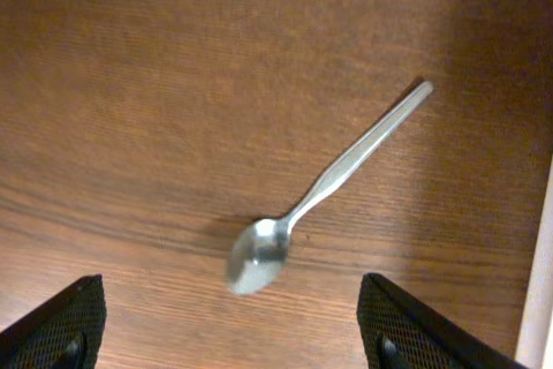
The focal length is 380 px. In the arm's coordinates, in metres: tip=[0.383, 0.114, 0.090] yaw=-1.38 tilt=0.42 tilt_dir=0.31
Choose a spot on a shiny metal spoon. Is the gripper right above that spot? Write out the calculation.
Shiny metal spoon: pixel (257, 258)
Going straight down, the gripper lands at: (241, 220)
Offset right in the picture ≈ 0.008 m
Offset up in the picture ≈ -0.020 m
Picture right, in the arm's axes = (cos(yaw), sin(yaw)) = (cos(-1.38), sin(-1.38)) = (0.190, -0.982)
Picture up, in the arm's axes = (-sin(yaw), cos(yaw)) = (0.982, 0.190)
Move = offset right × picture right + offset up × picture up = 0.008 × (0.190, -0.982) + (-0.020) × (0.982, 0.190) = (-0.018, -0.012) m
Target = tip + move = (0.383, 0.114) + (-0.018, -0.012) = (0.365, 0.102) m
Distance to move = √((-0.018)² + (-0.012)²) = 0.022 m
Lined up (within 0.02 m)? 0.022 ≥ 0.02, so no
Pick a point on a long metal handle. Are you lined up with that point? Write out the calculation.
Long metal handle: pixel (341, 168)
Going straight down, the gripper lands at: (241, 220)
Offset right in the picture ≈ 0.051 m
Offset up in the picture ≈ 0.027 m
Picture right, in the arm's axes = (cos(yaw), sin(yaw)) = (cos(-1.38), sin(-1.38)) = (0.190, -0.982)
Picture up, in the arm's axes = (-sin(yaw), cos(yaw)) = (0.982, 0.190)
Move = offset right × picture right + offset up × picture up = 0.051 × (0.190, -0.982) + 0.027 × (0.982, 0.190) = (0.036, -0.045) m
Target = tip + move = (0.383, 0.114) + (0.036, -0.045) = (0.419, 0.069) m
Distance to move = √(0.036² + (-0.045)²) = 0.058 m
Lined up (within 0.02 m)? 0.058 ≥ 0.02, so no
